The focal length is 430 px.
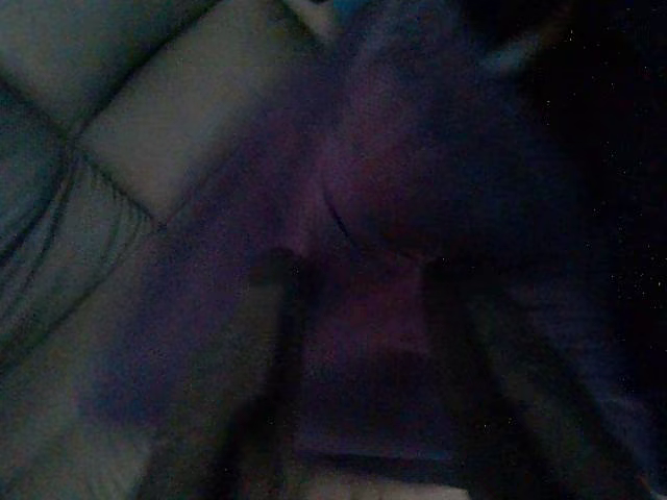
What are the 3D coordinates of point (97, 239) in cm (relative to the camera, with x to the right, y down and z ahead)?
(-44.5, -1.8, 76.6)

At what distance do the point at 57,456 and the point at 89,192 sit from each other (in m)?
0.462

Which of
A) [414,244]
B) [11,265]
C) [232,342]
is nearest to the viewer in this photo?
[232,342]

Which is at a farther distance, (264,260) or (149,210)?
(149,210)

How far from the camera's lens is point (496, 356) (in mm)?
62

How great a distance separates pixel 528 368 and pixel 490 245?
0.032m

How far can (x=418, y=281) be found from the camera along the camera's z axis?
9.6 centimetres

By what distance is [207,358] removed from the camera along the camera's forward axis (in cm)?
6.3

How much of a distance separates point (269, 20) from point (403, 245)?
89.0cm

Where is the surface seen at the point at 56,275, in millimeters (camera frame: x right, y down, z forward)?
(-501, 47, 735)

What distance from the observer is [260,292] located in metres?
0.081

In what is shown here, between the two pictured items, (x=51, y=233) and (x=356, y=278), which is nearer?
(x=356, y=278)

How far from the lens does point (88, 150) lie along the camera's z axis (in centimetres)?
77.8

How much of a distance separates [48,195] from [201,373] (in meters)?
0.853

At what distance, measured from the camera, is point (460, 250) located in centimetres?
8.7

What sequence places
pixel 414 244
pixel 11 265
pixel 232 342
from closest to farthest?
pixel 232 342 → pixel 414 244 → pixel 11 265

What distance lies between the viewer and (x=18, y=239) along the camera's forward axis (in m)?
0.711

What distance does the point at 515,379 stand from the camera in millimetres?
59

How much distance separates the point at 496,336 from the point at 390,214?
34mm

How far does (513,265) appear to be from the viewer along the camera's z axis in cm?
8.6

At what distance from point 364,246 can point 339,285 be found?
0.042 ft

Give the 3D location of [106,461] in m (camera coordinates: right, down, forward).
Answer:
(-0.265, 0.242, 0.472)

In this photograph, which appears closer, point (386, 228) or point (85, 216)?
point (386, 228)
